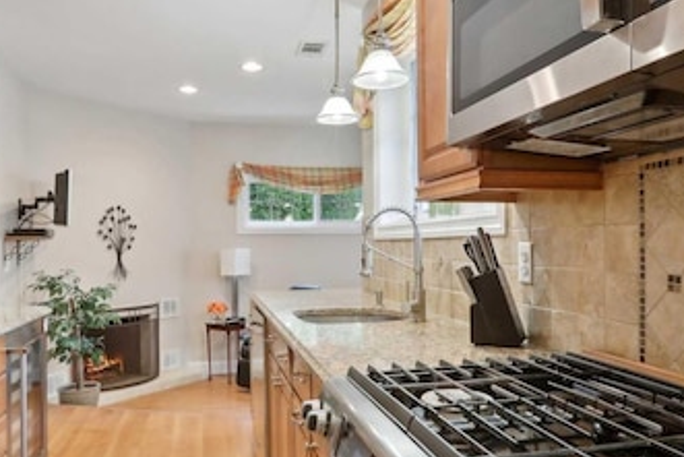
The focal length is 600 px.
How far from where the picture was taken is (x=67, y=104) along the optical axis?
5.28m

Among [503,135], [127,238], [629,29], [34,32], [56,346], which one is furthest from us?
[127,238]

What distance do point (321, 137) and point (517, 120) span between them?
578 cm

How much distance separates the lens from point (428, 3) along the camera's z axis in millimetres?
1669

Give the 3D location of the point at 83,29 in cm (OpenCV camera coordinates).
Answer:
(-160, -122, 374)

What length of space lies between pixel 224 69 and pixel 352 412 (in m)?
3.99

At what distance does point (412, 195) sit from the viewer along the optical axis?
3149mm

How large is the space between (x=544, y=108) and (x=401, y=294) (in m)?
2.10

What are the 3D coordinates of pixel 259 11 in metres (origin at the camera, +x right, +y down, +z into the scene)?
(-0.48, -1.25, 3.52)

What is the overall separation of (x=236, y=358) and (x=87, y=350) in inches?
73.7

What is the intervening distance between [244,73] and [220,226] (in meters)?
2.20

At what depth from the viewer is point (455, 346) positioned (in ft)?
5.77

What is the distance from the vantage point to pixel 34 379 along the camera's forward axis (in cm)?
294

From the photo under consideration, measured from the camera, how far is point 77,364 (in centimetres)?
494

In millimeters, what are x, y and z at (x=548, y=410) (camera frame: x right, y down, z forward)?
(340, 300, 995)

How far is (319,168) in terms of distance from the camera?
6784 millimetres

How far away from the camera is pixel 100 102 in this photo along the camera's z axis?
552cm

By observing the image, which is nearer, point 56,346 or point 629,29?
point 629,29

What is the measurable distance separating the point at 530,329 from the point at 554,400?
0.71 metres

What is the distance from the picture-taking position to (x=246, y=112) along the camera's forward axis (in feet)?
20.0

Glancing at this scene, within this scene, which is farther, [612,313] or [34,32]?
[34,32]

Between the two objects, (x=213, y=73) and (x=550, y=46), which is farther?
(x=213, y=73)

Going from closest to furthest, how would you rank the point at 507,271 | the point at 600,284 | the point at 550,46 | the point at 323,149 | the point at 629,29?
the point at 629,29 < the point at 550,46 < the point at 600,284 < the point at 507,271 < the point at 323,149
